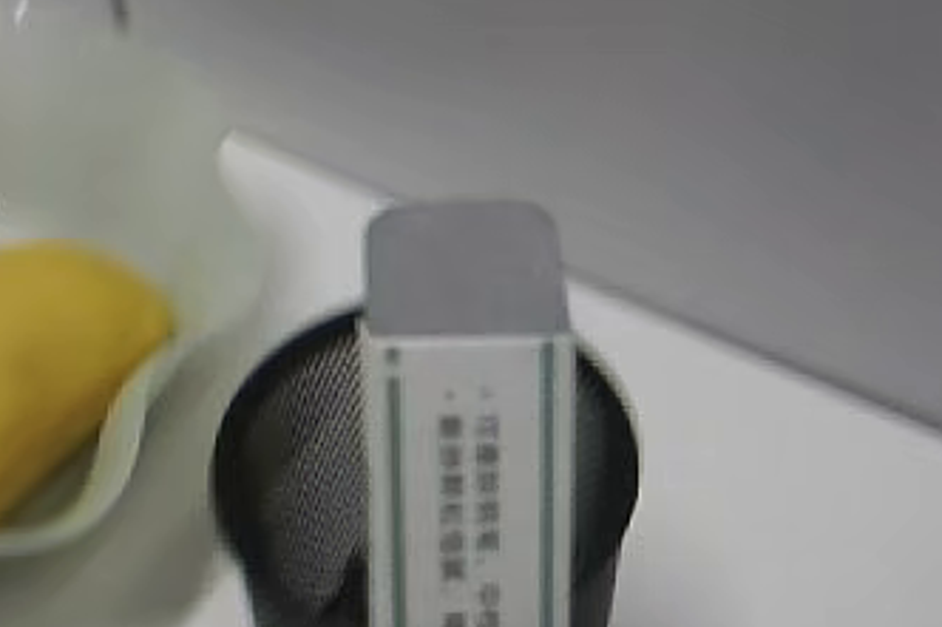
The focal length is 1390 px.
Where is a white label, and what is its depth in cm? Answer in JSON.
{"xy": [463, 529], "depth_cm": 10.5}
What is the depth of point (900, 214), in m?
0.351
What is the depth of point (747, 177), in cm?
36.8
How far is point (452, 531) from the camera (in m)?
0.104
